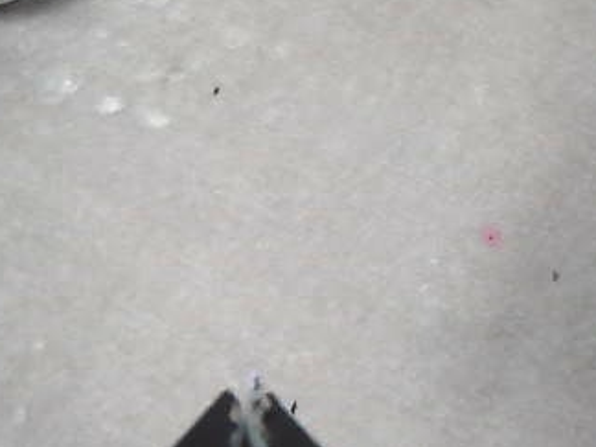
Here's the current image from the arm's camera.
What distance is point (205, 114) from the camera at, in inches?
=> 16.8 inches.
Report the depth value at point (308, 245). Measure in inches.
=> 16.3 inches.
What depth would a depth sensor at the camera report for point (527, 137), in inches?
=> 17.6 inches.
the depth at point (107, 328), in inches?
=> 15.4 inches.
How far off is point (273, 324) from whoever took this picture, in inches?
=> 15.8 inches.
